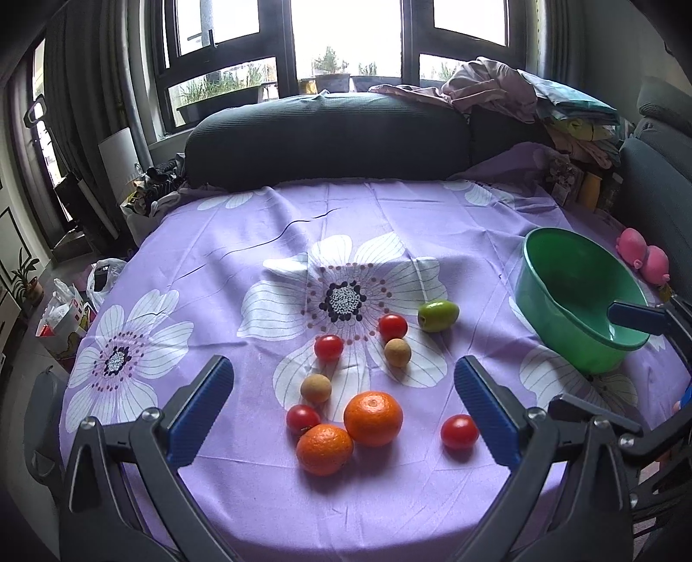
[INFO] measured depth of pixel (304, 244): 35.2 cm
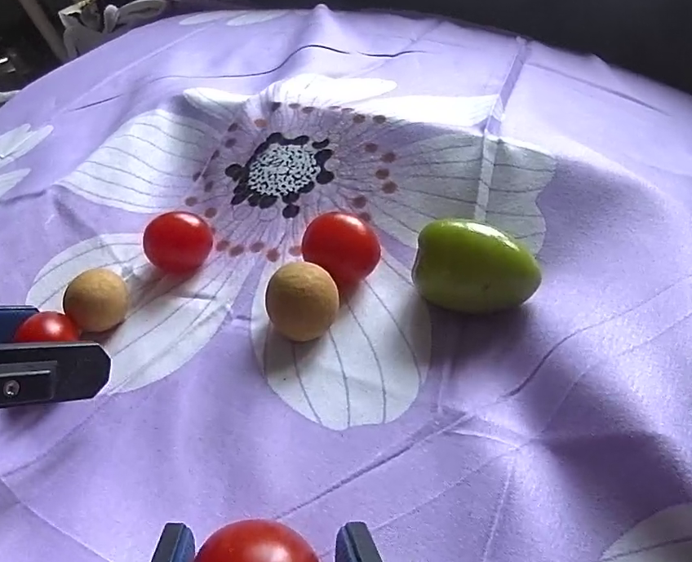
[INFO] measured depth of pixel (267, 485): 13.1 cm
